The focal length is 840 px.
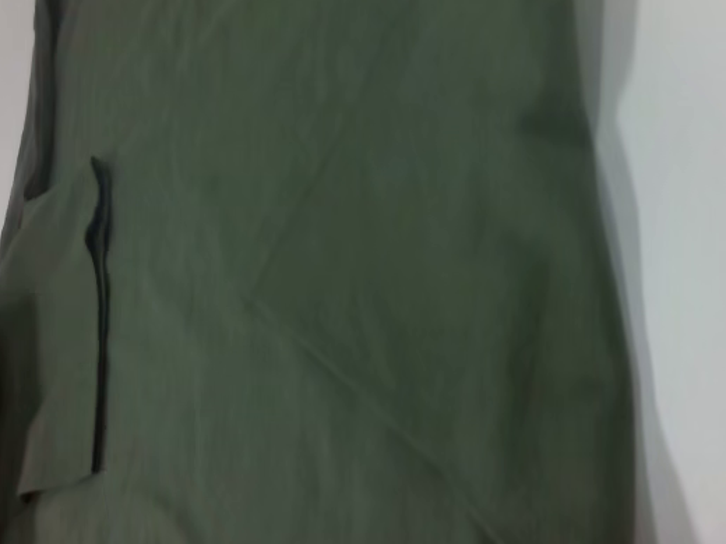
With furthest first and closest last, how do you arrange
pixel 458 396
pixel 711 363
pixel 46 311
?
1. pixel 46 311
2. pixel 458 396
3. pixel 711 363

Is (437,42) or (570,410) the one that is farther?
(437,42)

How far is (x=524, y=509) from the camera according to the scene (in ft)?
0.753

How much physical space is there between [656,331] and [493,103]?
9.1cm

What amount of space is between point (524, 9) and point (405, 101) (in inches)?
2.12

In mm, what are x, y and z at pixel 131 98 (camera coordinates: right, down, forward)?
(-131, -99, 487)

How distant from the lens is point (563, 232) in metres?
0.245

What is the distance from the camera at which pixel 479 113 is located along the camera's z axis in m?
0.272

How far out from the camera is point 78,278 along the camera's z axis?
1.549 feet

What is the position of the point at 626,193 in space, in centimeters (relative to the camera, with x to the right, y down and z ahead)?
(7.3, -2.2, 23.5)

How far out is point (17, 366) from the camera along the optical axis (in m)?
0.507

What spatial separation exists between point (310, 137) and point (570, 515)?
182 mm

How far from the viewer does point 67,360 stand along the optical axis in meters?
0.461

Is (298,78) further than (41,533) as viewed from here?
No

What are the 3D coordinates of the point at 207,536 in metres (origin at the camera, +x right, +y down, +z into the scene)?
(-0.061, 0.103, 0.333)

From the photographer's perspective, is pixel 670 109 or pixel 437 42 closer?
pixel 670 109

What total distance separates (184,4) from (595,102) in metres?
0.289

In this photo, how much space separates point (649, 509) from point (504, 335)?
0.061 meters

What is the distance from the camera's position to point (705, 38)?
22.2cm

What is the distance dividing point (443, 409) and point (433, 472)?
0.019m

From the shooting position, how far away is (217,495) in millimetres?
334

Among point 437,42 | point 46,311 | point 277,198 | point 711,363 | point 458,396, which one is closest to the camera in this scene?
point 711,363

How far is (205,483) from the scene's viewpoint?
0.342 metres
